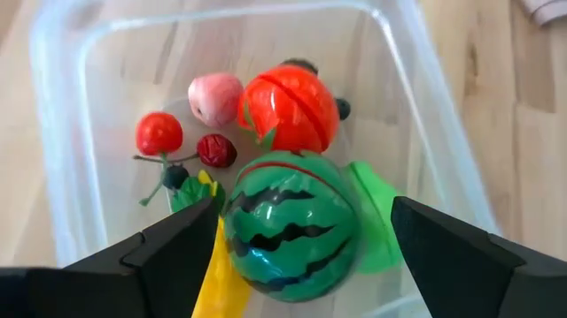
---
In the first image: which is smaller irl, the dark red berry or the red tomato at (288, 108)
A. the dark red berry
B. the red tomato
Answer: A
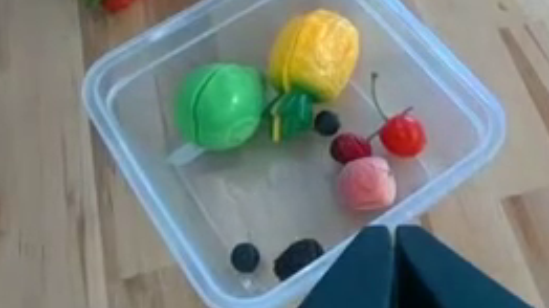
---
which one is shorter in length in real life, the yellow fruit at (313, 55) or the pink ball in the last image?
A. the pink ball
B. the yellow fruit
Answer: A
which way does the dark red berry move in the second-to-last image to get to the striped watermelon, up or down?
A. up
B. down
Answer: B
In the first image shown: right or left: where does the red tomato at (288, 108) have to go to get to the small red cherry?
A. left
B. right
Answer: A
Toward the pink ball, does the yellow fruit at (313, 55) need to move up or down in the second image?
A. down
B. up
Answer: A
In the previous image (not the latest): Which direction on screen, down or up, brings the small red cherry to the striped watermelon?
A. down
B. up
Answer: A
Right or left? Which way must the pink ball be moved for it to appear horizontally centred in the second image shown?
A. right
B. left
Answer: B
